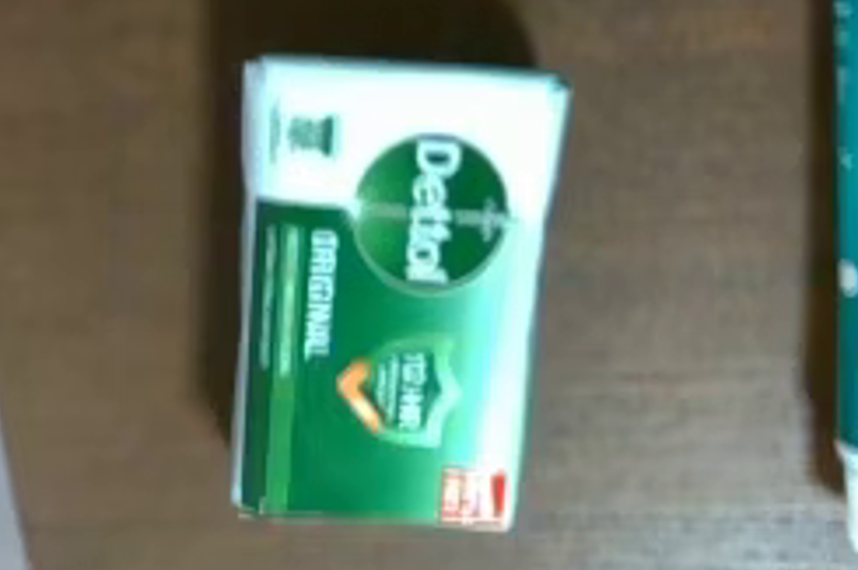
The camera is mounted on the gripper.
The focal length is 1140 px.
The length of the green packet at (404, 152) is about 85 millimetres.
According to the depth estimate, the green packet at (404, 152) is 198 millimetres from the camera.
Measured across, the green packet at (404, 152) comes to 52 millimetres.
